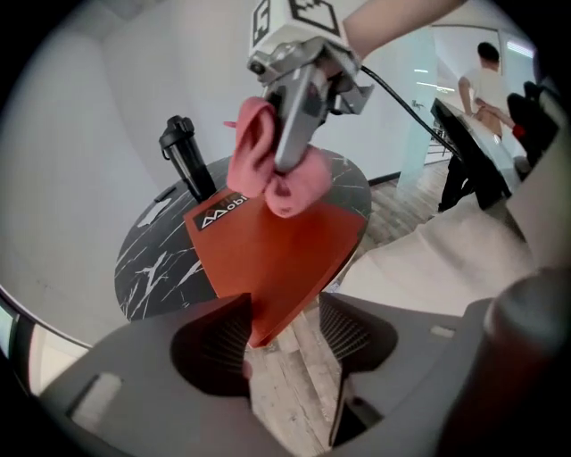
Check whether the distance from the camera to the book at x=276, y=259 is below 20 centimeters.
Yes.
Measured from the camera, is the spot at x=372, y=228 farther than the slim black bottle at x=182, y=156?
Yes.
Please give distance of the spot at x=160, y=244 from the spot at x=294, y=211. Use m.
~0.307 meters.
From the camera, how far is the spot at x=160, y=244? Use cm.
~23.3 centimeters.
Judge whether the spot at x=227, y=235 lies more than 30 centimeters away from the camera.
No.
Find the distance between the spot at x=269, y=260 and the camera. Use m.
~0.129 meters.
